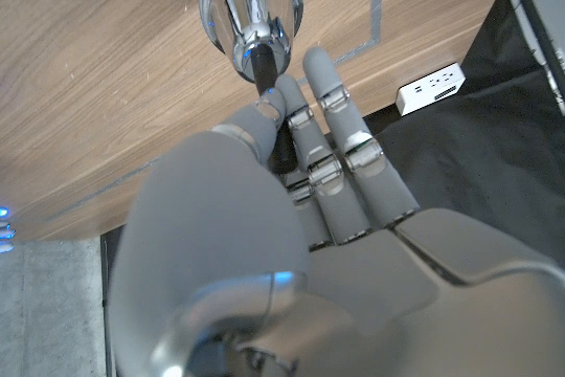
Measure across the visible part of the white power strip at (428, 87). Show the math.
True size ≈ 6.4 cm
Opposite edges: (424, 76), (434, 100)
Apparent size = √((434 - 424)² + (100 - 76)²) = 26 px
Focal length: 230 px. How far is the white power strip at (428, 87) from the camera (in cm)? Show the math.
Distance = focal length × true size / apparent size = 230 × 6.4 / 26 = 56.6 cm
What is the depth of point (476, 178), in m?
0.56
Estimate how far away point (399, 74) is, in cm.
55.4
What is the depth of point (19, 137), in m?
0.41
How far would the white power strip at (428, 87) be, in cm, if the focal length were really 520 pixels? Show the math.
Distance = focal length × true size / apparent size = 520 × 6.4 / 26 = 128.0 cm
